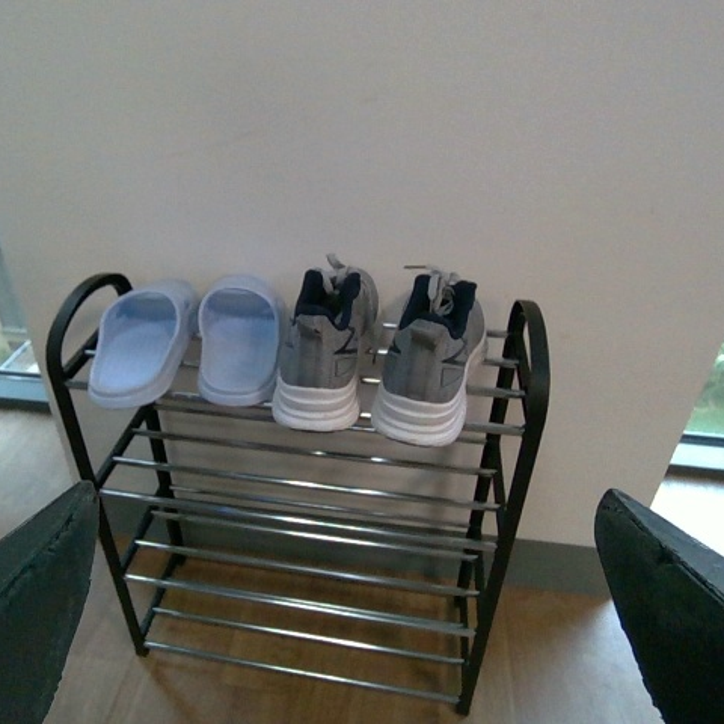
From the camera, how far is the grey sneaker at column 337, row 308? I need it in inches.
About 21.1 inches from the camera.
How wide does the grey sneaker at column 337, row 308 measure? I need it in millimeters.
Best guess: 65 millimeters.
